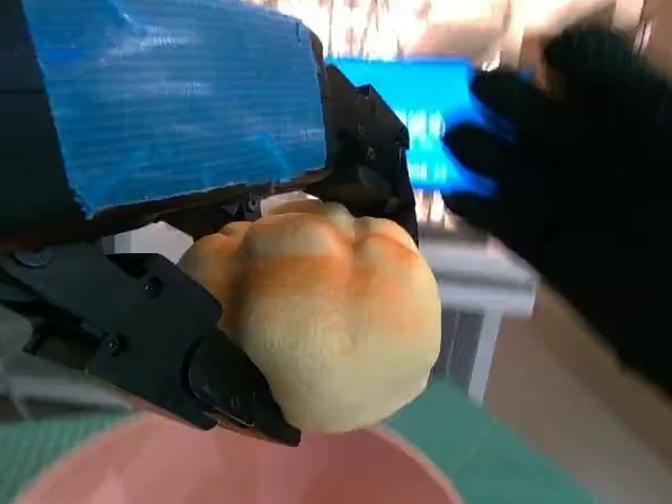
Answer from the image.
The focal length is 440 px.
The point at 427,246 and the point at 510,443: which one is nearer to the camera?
the point at 510,443
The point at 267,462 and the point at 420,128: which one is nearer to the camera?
the point at 267,462
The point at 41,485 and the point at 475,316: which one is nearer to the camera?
the point at 41,485
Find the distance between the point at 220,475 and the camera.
25.6 cm
